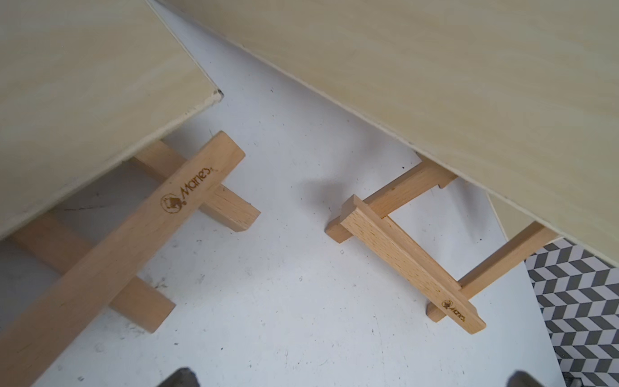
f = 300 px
The z-distance from the camera to the point at 70,143 is 16.0cm.
Measured from the camera, the point at 471,366 is 37.5cm away.
Between the point at 368,110 and the point at 23,141, the one more in the foreground is the point at 23,141.
Judging by eye, the point at 35,261 is 17.0cm from the camera.
Between the point at 534,118 and the point at 329,27, the greater distance from the camera belongs to the point at 329,27.
The real-world distance between the point at 23,141 and the point at 534,118 is approximately 26.1cm.
